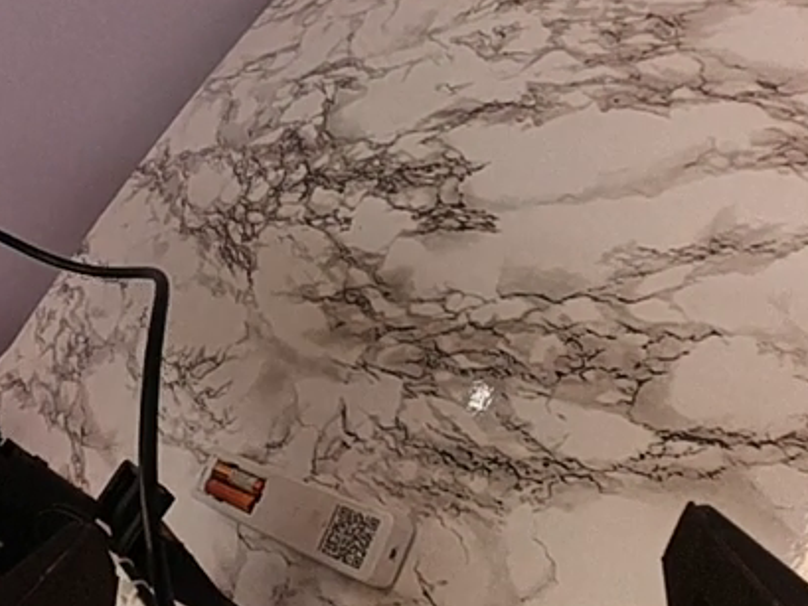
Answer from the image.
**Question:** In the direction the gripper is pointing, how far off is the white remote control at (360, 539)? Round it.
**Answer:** 13 cm

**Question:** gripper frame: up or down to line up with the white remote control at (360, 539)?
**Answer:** down

